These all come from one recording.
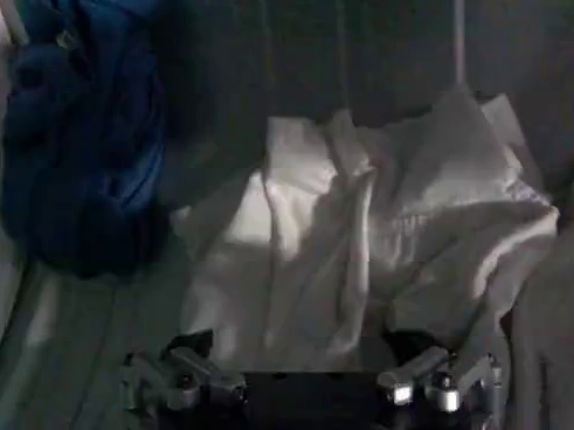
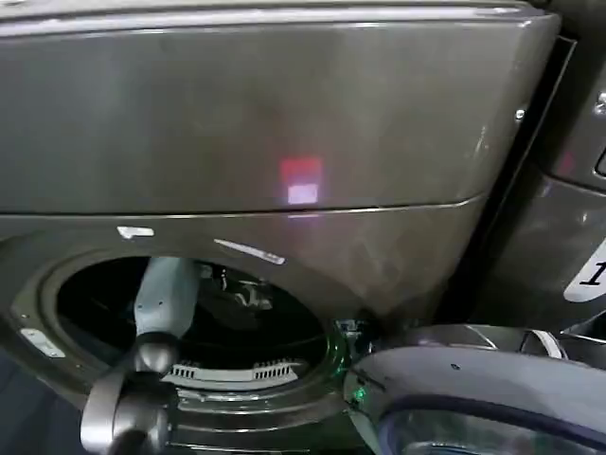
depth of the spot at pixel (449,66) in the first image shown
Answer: About 259 mm
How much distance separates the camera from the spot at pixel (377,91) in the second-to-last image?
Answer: About 273 mm
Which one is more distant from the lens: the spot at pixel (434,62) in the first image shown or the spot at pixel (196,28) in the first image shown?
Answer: The spot at pixel (196,28) in the first image shown
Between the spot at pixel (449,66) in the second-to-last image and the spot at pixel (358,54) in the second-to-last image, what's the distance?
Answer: About 62 mm
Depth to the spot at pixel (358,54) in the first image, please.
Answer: About 278 mm
